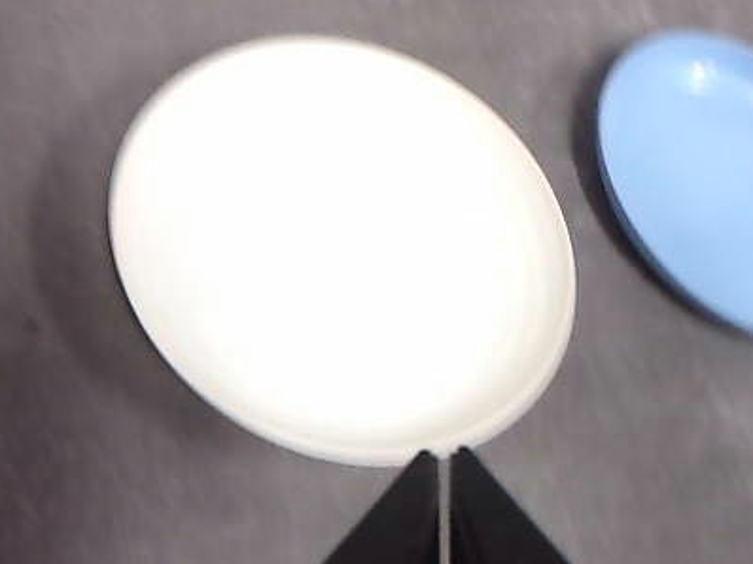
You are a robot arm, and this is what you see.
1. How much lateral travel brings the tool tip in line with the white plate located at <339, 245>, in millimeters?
Around 49 millimeters left.
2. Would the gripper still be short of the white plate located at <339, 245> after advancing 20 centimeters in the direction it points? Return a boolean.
True
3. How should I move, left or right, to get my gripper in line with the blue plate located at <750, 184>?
From what I can see, right.
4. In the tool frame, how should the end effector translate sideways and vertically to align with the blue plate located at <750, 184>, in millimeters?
Move 178 millimeters right and 60 millimeters down.
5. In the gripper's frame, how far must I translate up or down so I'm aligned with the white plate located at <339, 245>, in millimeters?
Move the gripper 55 millimeters down.
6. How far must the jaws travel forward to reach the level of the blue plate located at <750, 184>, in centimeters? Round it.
Approximately 39 centimeters.
